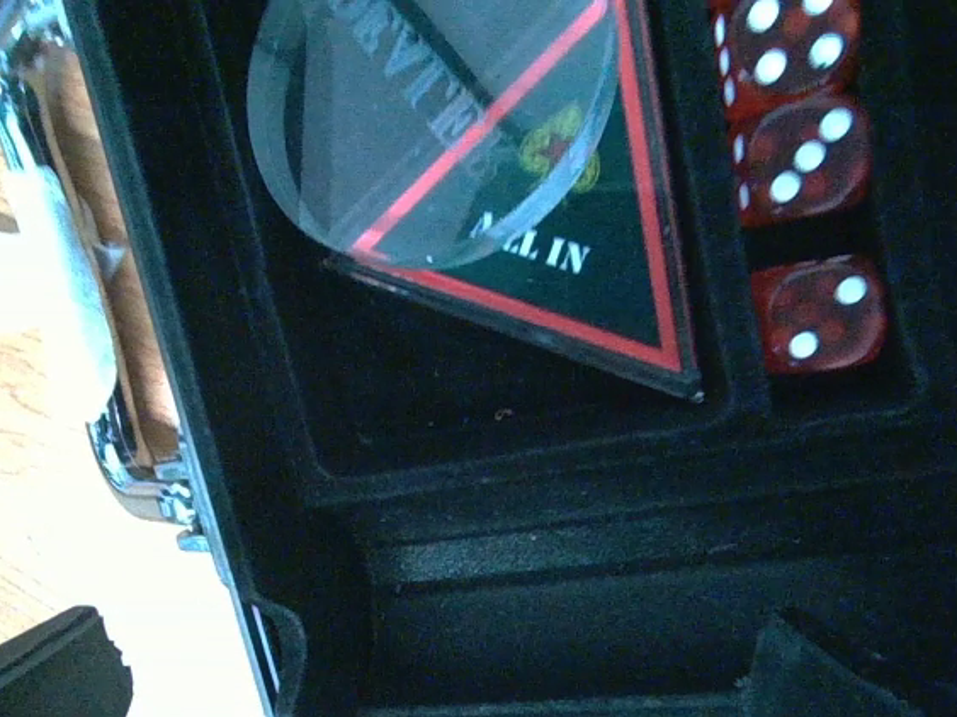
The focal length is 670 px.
Estimate how far the black case seen at [510, 564] sits to the left or right of the gripper tips. I need it in m.
right by 0.015
Where's the handle seen at [19, 29] relative to you, gripper frame, all three ways (m)?
left by 0.077, up by 0.082 and forward by 0.066
What depth would a depth sensor at the camera report for the black case seen at [510, 564] (m)? Number only.
0.132
